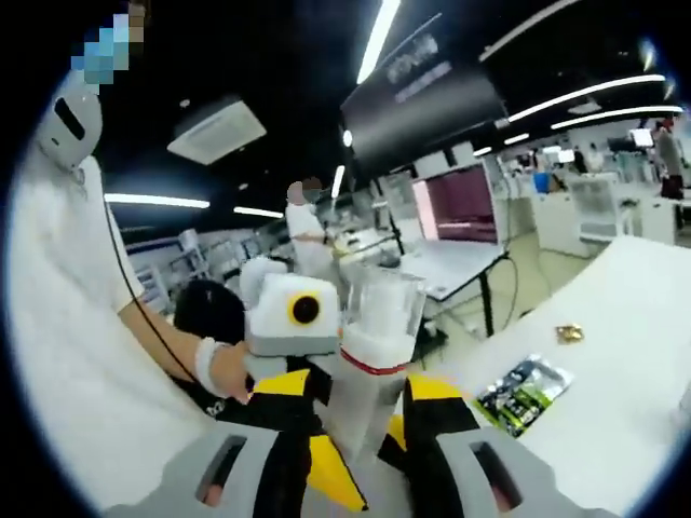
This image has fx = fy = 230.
Of the spot at [306, 290] and the spot at [427, 321], the more remote from the camera is the spot at [427, 321].
The bottle at [373, 362] sits 9 cm from the camera.
Measured from the camera, the sachet at [522, 382] is 28 cm away.
Seen from the camera, the spot at [499, 360] lies at a depth of 36 cm.
